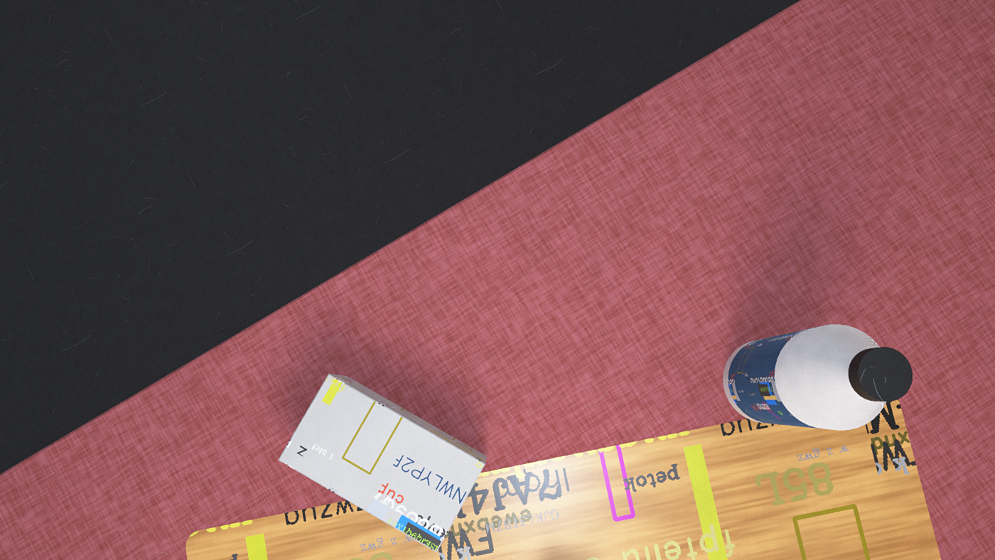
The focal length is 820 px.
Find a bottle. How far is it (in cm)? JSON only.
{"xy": [815, 378], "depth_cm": 49.3}
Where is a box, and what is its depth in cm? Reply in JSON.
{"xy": [384, 460], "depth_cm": 57.6}
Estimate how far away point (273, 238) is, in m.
1.639
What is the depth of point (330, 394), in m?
0.583
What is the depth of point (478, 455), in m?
0.615
